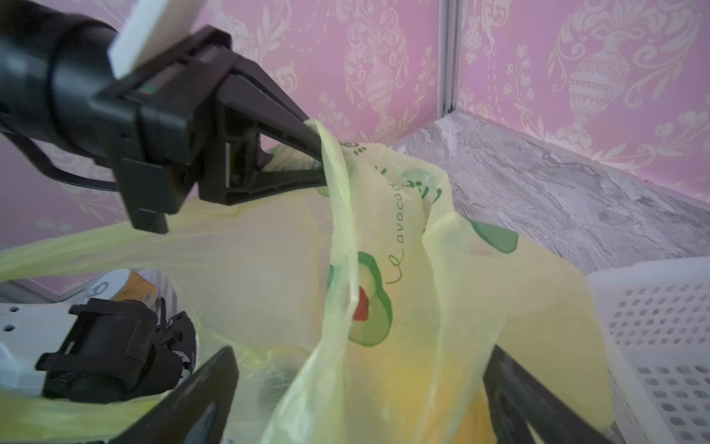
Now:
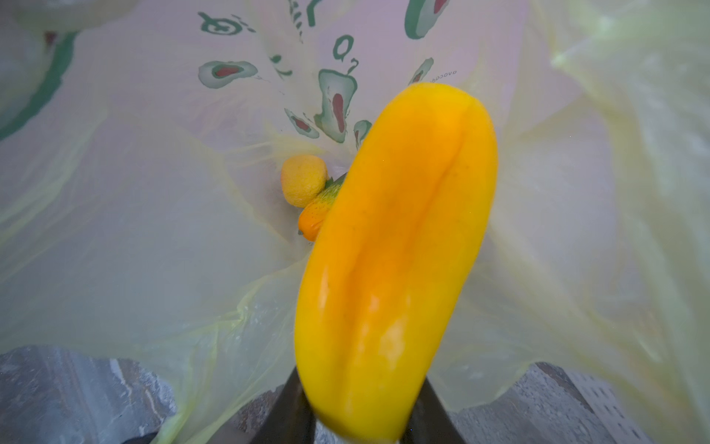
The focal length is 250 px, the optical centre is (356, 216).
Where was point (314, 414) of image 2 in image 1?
moved
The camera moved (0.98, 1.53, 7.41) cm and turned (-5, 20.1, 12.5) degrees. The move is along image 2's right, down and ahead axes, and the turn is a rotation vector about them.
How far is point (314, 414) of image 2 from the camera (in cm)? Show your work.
Match in image 1: it moved, so can't triangulate
Depth by eye ≈ 7.0 cm
